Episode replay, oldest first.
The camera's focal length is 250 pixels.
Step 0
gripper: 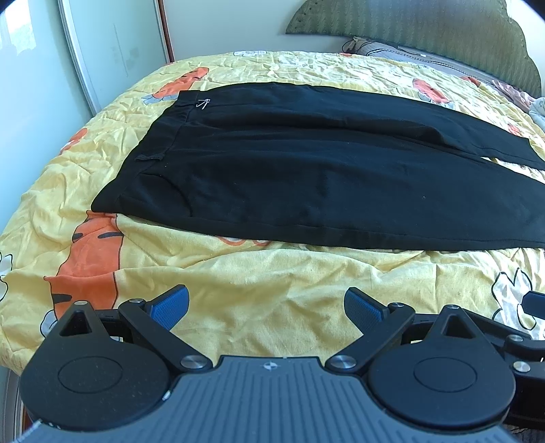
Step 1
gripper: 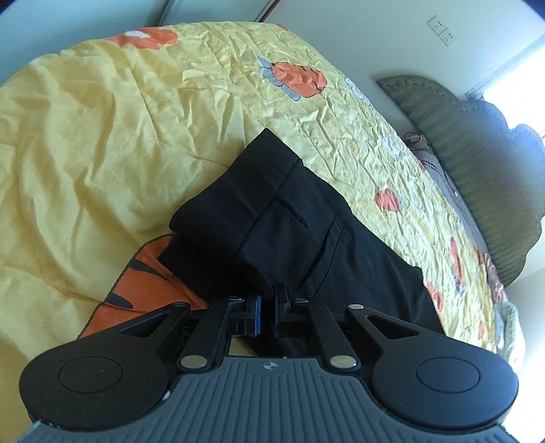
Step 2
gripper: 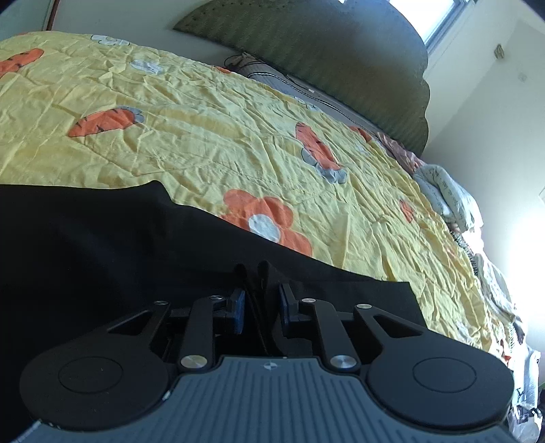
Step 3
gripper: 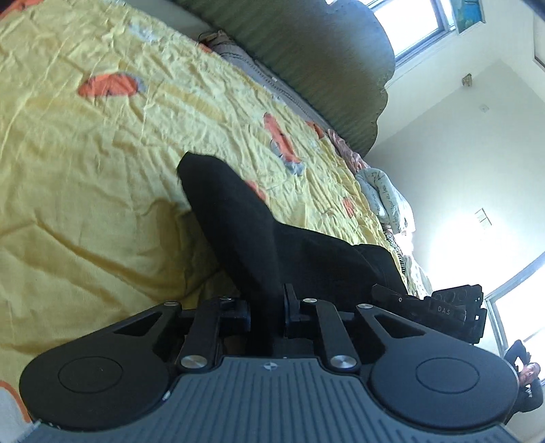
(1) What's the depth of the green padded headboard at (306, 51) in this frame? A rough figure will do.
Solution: The picture puts the green padded headboard at (306, 51) at a depth of 126 cm.
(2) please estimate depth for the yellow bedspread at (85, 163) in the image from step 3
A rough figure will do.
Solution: The distance from the camera to the yellow bedspread at (85, 163) in the image from step 3 is 15 cm.
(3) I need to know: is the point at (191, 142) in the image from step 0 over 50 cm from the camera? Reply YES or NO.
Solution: NO
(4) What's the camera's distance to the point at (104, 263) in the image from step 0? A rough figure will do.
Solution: Relative to the camera, the point at (104, 263) in the image from step 0 sits at a depth of 20 cm.
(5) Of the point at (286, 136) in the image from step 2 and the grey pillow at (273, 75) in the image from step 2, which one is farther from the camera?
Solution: Of the grey pillow at (273, 75) in the image from step 2 and the point at (286, 136) in the image from step 2, the one with the larger depth is the grey pillow at (273, 75) in the image from step 2.
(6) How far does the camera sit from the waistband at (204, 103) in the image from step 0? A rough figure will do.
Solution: From where the picture was taken, the waistband at (204, 103) in the image from step 0 is about 39 cm away.
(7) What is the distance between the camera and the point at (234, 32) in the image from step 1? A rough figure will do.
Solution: The point at (234, 32) in the image from step 1 is at a depth of 35 cm.
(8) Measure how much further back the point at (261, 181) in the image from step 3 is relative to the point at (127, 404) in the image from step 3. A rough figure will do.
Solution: How much farther the point at (261, 181) in the image from step 3 is than the point at (127, 404) in the image from step 3 from the camera: 30 cm.
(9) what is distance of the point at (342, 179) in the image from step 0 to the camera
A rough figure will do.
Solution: The point at (342, 179) in the image from step 0 is at a depth of 25 cm.
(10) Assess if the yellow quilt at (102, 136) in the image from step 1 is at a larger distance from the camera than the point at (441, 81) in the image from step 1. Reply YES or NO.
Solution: NO
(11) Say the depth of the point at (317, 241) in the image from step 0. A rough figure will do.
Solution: The point at (317, 241) in the image from step 0 has a depth from the camera of 20 cm.
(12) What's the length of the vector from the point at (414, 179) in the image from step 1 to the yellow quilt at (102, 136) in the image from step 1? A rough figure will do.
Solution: The real-world distance between the point at (414, 179) in the image from step 1 and the yellow quilt at (102, 136) in the image from step 1 is approximately 66 cm.
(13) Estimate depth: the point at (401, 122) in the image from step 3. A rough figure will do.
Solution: The camera's distance to the point at (401, 122) in the image from step 3 comes out to 211 cm.
